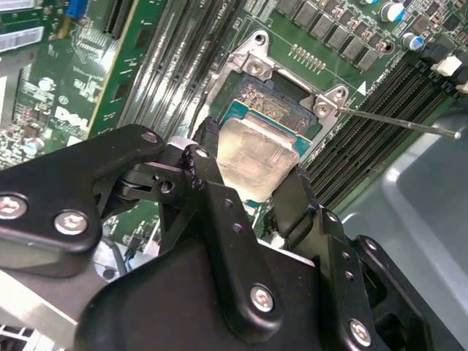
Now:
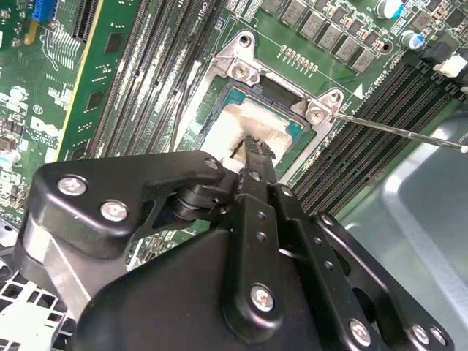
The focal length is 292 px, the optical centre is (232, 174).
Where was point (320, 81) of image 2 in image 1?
[327, 78]
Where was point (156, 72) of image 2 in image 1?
[176, 66]
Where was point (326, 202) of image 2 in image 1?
[330, 192]
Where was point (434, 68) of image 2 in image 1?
[432, 67]
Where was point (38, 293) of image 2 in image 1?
hidden
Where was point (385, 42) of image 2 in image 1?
[387, 43]
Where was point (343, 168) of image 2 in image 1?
[346, 160]
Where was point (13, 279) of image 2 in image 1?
hidden
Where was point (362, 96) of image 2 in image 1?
[365, 93]
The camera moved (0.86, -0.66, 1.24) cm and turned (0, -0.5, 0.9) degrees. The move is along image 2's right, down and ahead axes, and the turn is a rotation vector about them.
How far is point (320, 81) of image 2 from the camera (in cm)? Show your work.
In image 1: (327, 78)
Lens distortion: small
Without the rotation = (327, 78) rotated by (0, 0.5, -0.9) degrees = (328, 76)
Disparity in x = 328 - 320 = 8 px, too small to triangulate
Estimated depth ≈ 15.0 cm
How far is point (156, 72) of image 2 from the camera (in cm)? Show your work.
In image 1: (176, 66)
Lens distortion: small
Without the rotation = (176, 66) rotated by (0, 0.5, -0.9) degrees = (177, 67)
Disparity in x = 177 - 156 = 21 px
Pixels from centre = 177 - 232 = -55 px
Depth = (focal length × move right - pixels from centre × move ahead) / disparity = (292 × 0.86 - (-55) × 1.24) / 21 = (251.12 - (-68.2)) / 21 = 319.32 / 21 = 15.2 cm
